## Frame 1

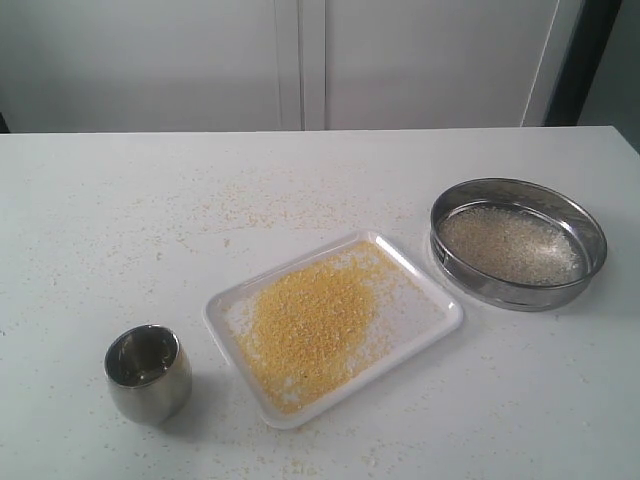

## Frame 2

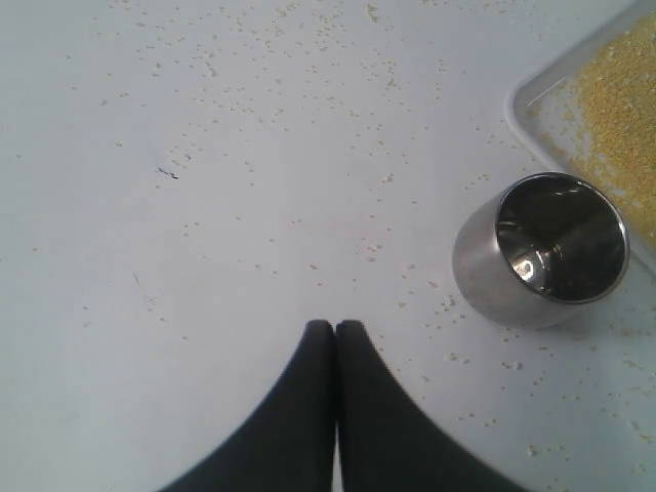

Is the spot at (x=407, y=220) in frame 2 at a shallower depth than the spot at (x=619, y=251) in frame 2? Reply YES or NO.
NO
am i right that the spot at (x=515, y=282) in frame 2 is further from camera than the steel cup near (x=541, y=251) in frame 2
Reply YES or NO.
NO
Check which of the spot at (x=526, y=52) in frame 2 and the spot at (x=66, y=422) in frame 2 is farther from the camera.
spot at (x=526, y=52) in frame 2
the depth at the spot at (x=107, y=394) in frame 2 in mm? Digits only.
282
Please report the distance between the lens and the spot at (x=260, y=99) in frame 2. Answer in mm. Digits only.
359
